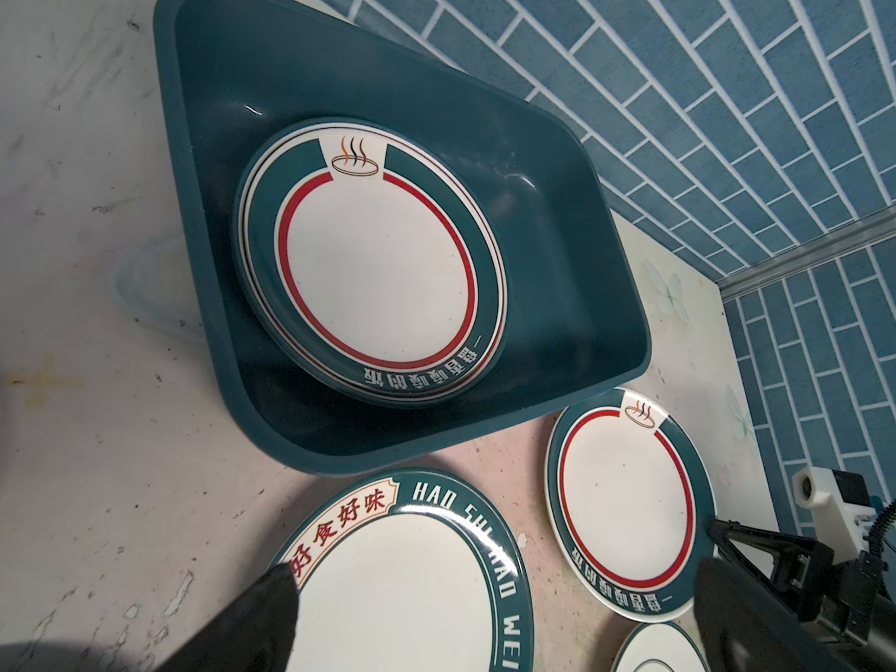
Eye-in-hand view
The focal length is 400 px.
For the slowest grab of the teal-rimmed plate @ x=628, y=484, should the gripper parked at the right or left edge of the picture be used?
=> left
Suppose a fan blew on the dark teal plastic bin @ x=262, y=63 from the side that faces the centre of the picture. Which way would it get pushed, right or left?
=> left
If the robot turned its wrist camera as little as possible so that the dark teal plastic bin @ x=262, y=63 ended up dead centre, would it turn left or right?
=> left
